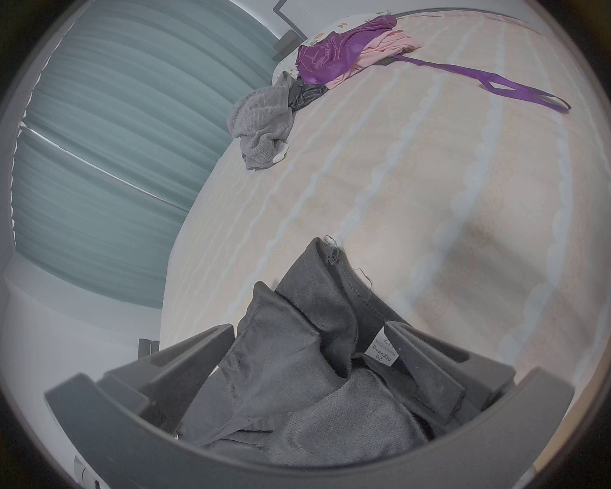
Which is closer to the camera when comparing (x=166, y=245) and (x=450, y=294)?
(x=450, y=294)

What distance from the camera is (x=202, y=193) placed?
895 mm

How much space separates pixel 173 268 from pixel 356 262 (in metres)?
1.041

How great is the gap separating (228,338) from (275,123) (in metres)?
0.389

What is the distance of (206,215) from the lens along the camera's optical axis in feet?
1.770

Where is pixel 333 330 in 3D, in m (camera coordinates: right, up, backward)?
(0.020, -0.061, -0.109)

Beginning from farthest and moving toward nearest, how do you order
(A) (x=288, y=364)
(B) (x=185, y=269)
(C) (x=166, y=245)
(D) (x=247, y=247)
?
(C) (x=166, y=245) → (B) (x=185, y=269) → (D) (x=247, y=247) → (A) (x=288, y=364)

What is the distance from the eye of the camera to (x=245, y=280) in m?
0.225

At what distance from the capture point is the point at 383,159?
0.142 m

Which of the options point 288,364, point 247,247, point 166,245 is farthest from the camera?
point 166,245

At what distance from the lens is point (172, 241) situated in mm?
1415

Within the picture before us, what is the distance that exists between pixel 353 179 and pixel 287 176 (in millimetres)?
122

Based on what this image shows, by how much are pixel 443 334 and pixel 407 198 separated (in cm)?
10.2

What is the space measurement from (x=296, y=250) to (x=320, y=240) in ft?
0.123

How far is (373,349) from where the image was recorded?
96mm

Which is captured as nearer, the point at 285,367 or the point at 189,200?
the point at 285,367

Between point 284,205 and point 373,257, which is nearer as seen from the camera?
point 373,257

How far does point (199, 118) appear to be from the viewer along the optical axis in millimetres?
951

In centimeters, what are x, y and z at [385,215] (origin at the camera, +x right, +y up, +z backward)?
(6.5, 2.4, -12.7)

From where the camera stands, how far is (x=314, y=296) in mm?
132

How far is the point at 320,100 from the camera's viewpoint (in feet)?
0.947

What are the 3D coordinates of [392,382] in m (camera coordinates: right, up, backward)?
(0.051, -0.081, -0.072)

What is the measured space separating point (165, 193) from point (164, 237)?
1.512 feet
